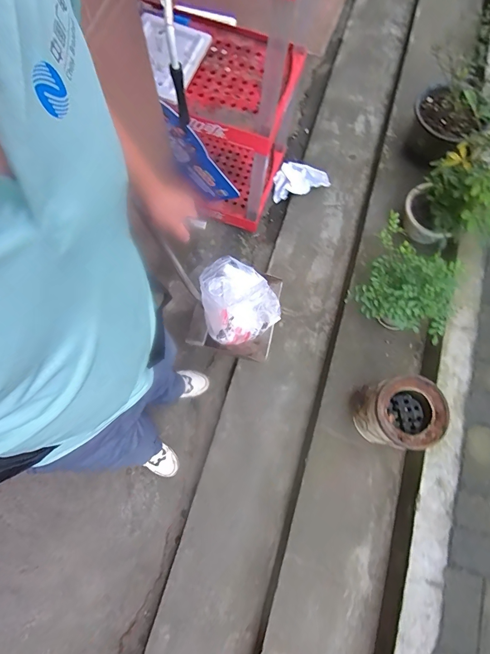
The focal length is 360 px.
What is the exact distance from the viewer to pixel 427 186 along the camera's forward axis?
3.970 ft

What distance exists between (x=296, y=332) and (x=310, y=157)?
2.658 ft

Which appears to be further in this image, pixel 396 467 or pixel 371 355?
pixel 371 355

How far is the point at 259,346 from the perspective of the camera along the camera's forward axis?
1.151m

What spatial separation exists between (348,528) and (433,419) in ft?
1.410

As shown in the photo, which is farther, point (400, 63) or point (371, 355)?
point (400, 63)

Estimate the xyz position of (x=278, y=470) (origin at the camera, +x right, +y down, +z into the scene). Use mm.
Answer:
(114, 483, 1217)

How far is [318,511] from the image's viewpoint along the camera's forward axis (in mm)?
1099

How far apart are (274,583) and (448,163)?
4.399ft

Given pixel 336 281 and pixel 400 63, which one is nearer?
pixel 336 281

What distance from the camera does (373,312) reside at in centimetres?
104.8

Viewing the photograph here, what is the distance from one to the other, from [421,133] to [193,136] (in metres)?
0.867

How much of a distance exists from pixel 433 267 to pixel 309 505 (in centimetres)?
78.3

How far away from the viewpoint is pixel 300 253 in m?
1.462

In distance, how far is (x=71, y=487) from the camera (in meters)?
1.227

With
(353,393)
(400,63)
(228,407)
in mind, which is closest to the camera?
(353,393)

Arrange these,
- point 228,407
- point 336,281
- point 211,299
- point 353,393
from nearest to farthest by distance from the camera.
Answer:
point 211,299
point 353,393
point 228,407
point 336,281

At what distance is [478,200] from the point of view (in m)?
1.008

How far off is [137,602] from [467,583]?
949 millimetres

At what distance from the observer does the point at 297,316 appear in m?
1.372

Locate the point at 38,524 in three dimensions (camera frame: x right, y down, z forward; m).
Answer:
(-0.669, 0.641, 1.166)

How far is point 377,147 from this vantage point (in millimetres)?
1578

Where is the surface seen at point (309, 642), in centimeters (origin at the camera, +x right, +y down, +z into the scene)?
(17.2, 84.1, 96.1)
